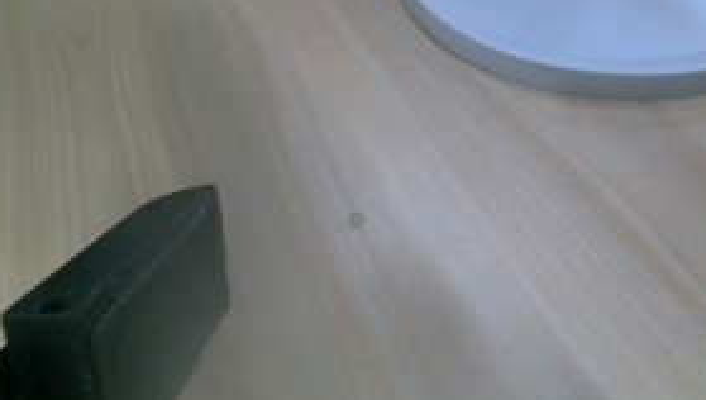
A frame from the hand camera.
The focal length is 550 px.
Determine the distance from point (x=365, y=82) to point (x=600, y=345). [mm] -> 137 mm
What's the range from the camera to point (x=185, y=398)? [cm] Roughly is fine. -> 16 cm
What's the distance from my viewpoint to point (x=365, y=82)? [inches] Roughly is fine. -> 9 in
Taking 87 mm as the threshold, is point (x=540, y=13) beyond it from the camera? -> yes
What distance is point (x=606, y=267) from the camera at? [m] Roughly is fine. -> 0.16 m
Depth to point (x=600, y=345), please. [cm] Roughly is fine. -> 15 cm
